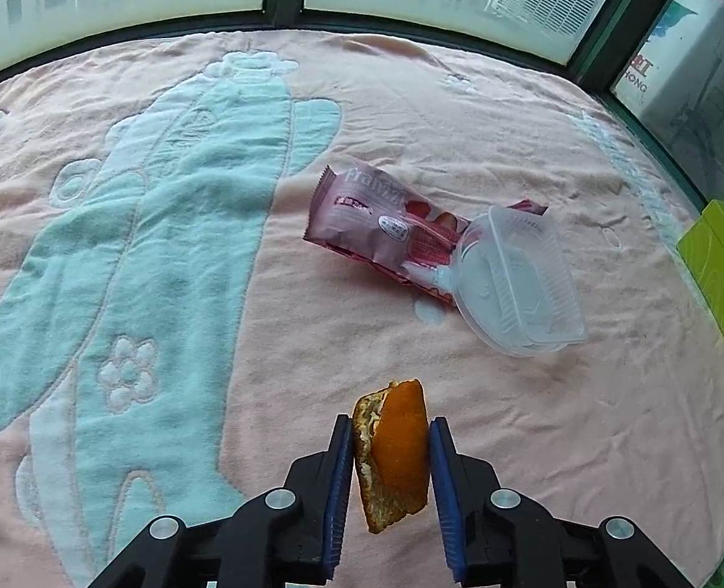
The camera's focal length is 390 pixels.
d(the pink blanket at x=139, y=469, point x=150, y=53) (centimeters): 45.8
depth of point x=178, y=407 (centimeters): 16.1
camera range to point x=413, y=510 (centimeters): 10.7
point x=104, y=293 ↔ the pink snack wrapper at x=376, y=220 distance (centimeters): 16.4
